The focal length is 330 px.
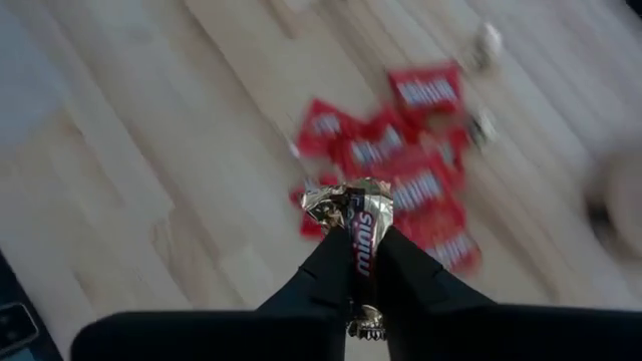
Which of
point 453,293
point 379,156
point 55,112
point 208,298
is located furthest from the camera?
point 55,112

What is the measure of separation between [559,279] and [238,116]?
377 millimetres

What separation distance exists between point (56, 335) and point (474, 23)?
0.574 m

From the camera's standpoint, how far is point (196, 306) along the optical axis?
0.350 metres

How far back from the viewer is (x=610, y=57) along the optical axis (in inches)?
13.53

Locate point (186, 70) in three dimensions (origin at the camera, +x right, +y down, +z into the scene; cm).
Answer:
(-15.7, -12.7, 37.0)

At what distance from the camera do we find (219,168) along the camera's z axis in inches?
14.16

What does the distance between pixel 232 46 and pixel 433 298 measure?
1.234 feet

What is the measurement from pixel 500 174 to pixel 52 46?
529mm

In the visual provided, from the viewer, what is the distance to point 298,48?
36.4 centimetres

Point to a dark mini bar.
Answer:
(370,215)

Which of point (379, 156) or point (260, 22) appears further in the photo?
point (260, 22)

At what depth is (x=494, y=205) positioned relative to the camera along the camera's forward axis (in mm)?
339

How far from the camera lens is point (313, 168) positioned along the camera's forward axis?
0.354 m

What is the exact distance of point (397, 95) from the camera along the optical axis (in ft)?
1.132

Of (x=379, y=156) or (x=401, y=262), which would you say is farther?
(x=379, y=156)

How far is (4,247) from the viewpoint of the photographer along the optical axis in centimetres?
36.8

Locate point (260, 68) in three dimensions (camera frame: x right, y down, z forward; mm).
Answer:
(-71, -127, 365)
